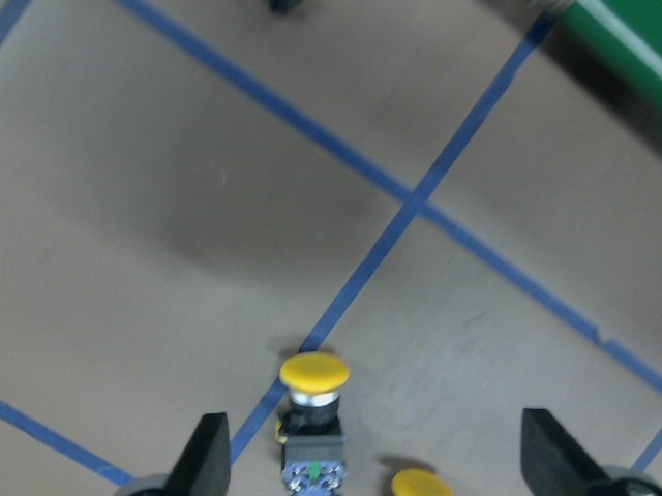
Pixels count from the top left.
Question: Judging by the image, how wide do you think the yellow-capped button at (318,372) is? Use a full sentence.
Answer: In reality, the yellow-capped button at (318,372) is 2.3cm wide.

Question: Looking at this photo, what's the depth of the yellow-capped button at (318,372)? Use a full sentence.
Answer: In this image, the depth of the yellow-capped button at (318,372) is roughly 27.1cm.

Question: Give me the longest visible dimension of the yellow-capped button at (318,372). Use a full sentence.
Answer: Measured end to end, the yellow-capped button at (318,372) is approximately 3.9cm.

